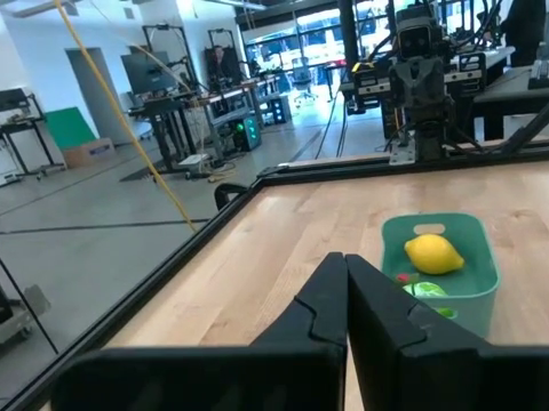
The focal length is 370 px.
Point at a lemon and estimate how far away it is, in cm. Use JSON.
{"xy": [434, 256], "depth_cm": 38.8}
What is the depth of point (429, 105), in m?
0.676
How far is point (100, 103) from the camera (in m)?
5.613
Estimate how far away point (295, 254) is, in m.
0.515
